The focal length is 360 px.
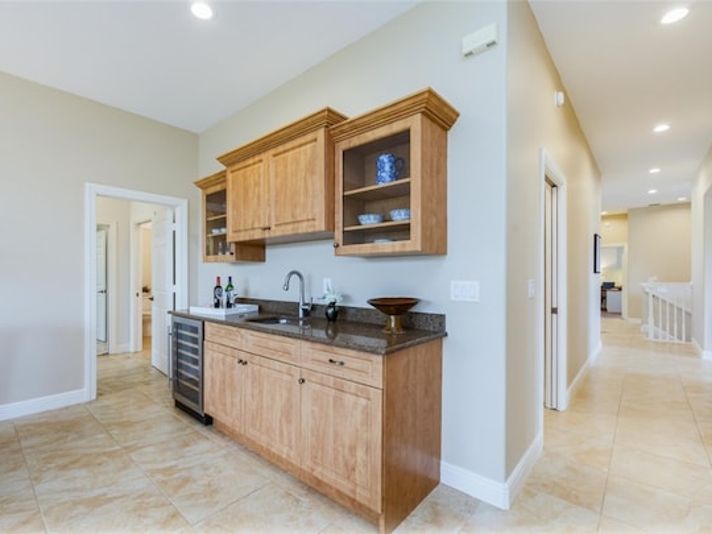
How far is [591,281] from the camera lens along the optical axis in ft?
15.9

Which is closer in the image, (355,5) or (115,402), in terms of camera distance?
(355,5)

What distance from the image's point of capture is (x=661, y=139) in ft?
15.4

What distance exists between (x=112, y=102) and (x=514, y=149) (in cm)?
367

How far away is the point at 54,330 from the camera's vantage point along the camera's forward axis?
10.2 ft

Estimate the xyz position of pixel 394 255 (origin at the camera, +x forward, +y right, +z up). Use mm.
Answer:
(2349, 242, 77)

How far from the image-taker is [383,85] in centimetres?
252

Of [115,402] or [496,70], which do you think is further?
[115,402]

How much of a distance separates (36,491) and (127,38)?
298cm

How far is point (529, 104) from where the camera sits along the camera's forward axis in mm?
2330

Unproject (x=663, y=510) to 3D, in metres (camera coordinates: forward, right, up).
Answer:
(1.96, 1.57, -1.25)

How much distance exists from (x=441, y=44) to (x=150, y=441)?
3.30m

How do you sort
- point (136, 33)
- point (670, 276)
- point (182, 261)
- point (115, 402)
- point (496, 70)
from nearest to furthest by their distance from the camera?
point (496, 70)
point (136, 33)
point (115, 402)
point (182, 261)
point (670, 276)

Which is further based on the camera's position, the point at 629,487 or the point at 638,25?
the point at 638,25

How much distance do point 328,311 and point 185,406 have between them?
1650 mm

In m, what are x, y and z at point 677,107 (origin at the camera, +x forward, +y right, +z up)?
(3.83, 3.19, 1.60)

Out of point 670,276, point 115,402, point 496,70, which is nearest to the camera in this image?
point 496,70

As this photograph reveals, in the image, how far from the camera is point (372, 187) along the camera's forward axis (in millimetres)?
2188

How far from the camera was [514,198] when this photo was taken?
209 centimetres

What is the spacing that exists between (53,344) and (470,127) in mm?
3839

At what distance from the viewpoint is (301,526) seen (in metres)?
1.73

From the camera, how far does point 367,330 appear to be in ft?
7.33

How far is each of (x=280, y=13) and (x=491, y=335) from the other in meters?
2.42
